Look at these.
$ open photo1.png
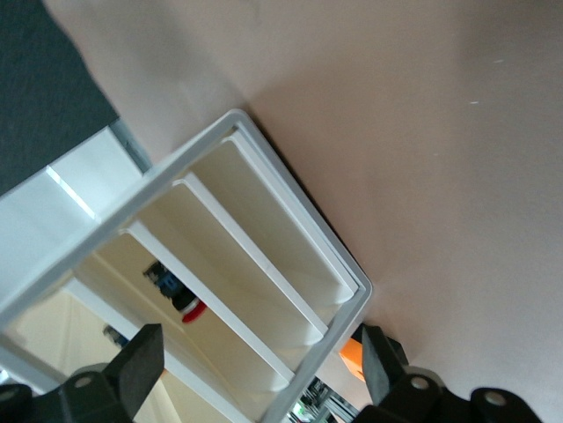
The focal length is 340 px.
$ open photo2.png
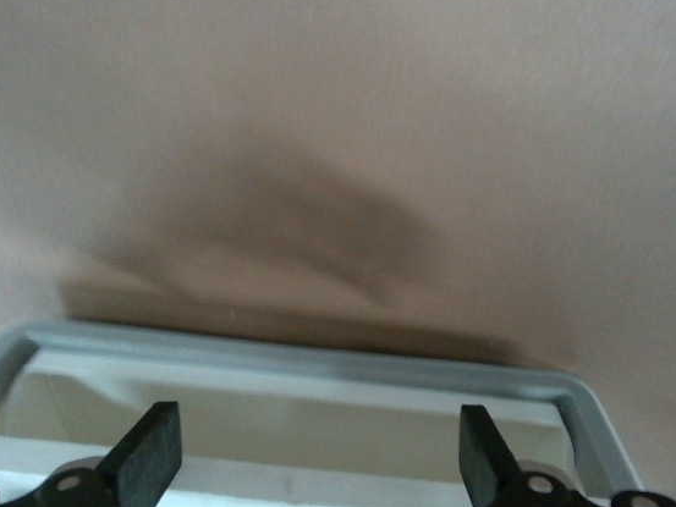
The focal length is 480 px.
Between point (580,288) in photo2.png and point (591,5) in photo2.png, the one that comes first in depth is point (591,5) in photo2.png.
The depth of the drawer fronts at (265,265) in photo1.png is 36.7 cm.
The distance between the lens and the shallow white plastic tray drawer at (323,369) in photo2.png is 22.1 cm.
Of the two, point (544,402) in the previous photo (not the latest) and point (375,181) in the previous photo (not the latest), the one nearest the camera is point (375,181) in the previous photo (not the latest).
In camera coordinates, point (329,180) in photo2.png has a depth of 18.7 cm.
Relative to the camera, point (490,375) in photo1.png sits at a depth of 39.1 cm.
